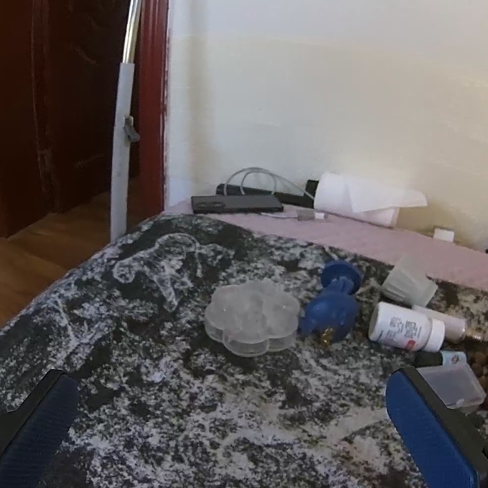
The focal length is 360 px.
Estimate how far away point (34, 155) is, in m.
1.435
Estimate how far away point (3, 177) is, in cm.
135.5
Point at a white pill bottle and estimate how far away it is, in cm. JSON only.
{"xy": [397, 327], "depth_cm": 33.0}
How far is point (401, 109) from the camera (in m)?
0.578
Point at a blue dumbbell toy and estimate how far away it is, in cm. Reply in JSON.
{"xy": [331, 313], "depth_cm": 34.3}
